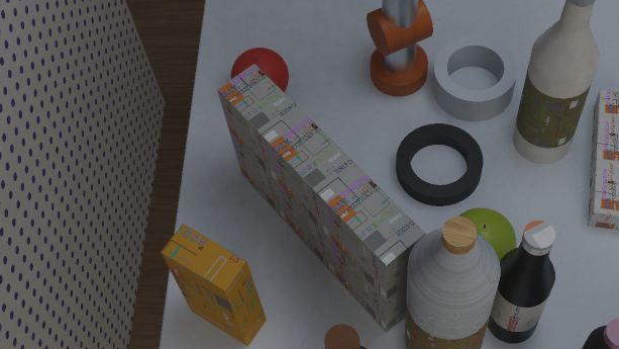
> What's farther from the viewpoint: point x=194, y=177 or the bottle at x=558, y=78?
Point x=194, y=177 is the more distant one.
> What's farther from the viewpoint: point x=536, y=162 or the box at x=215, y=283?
Point x=536, y=162 is the more distant one.
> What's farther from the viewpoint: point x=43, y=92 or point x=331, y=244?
Point x=43, y=92 is the more distant one.
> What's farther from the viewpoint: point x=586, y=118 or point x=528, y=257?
Point x=586, y=118 is the more distant one.
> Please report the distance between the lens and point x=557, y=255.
Point x=557, y=255 sits about 43 inches away.
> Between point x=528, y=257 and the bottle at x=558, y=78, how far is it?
Around 9 inches, point to point.
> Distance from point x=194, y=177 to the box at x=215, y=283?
Straight line: 12 inches.
